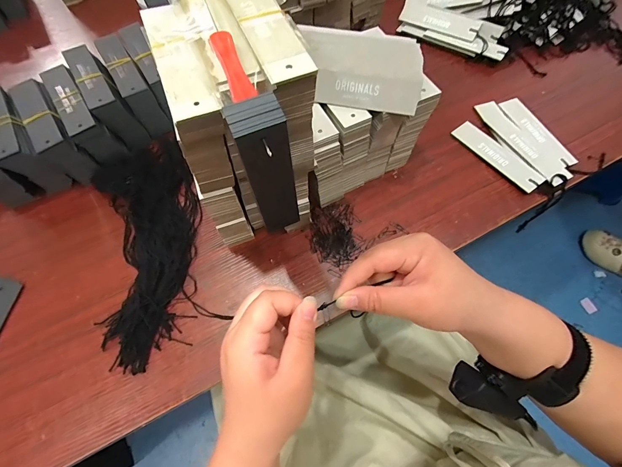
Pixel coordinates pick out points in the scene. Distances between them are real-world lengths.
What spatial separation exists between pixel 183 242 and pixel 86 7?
0.56m

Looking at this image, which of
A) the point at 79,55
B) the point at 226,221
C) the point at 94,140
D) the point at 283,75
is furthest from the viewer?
the point at 79,55

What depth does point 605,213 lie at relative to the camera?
3.964 ft

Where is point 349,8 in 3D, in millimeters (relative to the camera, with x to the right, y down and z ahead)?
(54, -318, 456)

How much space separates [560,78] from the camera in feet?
1.62

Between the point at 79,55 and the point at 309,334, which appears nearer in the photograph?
the point at 309,334

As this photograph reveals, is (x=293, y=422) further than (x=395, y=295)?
No

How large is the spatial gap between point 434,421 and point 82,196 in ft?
1.68

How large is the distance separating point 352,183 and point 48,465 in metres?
0.41

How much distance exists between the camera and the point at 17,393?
329 millimetres

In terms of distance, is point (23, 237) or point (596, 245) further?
point (596, 245)

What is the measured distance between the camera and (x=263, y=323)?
22.4cm

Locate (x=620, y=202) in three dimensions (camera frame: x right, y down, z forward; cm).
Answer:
(116.2, -11.8, 121.2)

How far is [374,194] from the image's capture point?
413 mm

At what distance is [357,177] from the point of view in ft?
1.31

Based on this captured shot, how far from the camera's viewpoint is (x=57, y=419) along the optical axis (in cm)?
31.3

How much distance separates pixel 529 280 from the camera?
3.733 ft

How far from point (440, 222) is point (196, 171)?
287 mm

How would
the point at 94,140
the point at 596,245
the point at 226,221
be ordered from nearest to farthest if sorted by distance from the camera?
the point at 226,221 < the point at 94,140 < the point at 596,245

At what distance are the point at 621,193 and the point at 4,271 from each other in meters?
1.74

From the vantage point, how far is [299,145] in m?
0.27

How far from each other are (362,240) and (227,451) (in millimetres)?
247

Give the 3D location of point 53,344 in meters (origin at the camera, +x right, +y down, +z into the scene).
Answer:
(-0.275, 0.119, 0.345)
